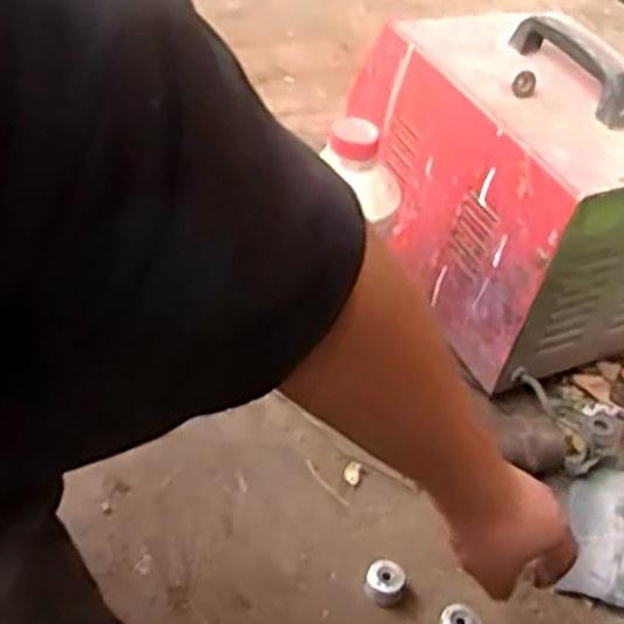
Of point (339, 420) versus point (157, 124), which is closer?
point (157, 124)

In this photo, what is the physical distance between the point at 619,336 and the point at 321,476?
0.336 metres

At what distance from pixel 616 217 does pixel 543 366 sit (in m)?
0.166

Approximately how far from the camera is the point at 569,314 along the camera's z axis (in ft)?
2.678

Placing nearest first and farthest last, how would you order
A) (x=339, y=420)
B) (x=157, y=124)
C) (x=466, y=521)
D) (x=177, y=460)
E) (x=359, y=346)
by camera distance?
(x=157, y=124) < (x=359, y=346) < (x=339, y=420) < (x=466, y=521) < (x=177, y=460)

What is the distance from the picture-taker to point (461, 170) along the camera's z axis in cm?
82.3

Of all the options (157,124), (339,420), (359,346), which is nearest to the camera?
(157,124)

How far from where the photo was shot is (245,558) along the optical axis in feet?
2.414

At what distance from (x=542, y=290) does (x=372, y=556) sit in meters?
0.276

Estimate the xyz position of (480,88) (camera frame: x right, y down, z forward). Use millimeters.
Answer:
(152, -202, 802)

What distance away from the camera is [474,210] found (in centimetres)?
81.8

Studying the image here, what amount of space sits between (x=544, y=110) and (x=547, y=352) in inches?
8.70

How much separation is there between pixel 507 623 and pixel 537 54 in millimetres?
518

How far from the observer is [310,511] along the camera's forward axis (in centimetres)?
76.5

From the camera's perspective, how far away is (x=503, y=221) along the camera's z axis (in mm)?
784

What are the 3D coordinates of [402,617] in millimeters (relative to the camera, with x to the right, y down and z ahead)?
(71, 237, 695)

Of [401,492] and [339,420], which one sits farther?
[401,492]

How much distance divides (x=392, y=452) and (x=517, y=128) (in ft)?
1.221

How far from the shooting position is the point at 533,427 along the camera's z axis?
794 mm

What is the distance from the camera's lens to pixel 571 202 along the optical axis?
0.712 meters

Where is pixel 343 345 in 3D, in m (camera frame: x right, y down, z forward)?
(0.015, 0.016, 0.427)

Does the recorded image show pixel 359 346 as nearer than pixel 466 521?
Yes

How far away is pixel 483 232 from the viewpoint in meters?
0.814
